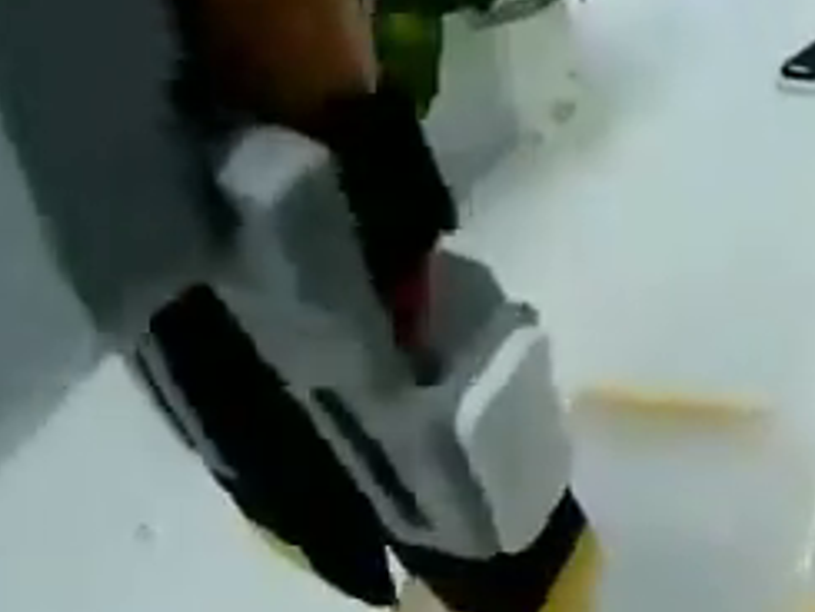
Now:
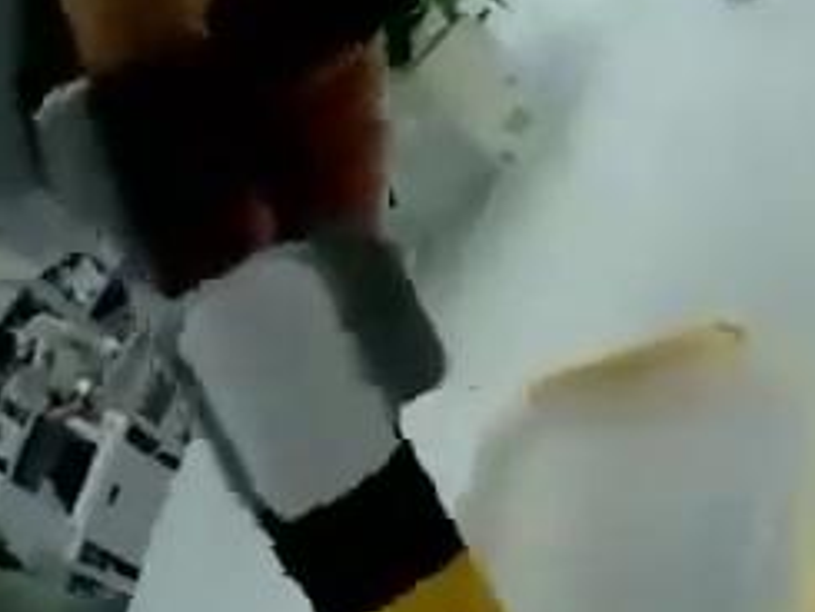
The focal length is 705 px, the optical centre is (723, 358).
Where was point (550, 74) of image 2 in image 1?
[604, 79]
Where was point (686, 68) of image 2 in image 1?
[732, 134]
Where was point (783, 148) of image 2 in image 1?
[804, 250]
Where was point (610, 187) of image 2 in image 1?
[634, 213]
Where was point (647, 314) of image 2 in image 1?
[647, 342]
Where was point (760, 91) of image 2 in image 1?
[795, 189]
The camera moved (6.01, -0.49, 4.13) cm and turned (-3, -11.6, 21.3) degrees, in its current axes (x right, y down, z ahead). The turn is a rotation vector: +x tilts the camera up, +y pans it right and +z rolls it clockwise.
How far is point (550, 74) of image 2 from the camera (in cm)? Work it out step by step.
In image 1: (604, 79)
Lens distortion: too large to triangulate
Depth by eye ≈ 58.2 cm
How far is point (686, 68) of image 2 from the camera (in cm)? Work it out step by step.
In image 1: (732, 134)
Lens distortion: too large to triangulate
Depth by eye ≈ 42.3 cm
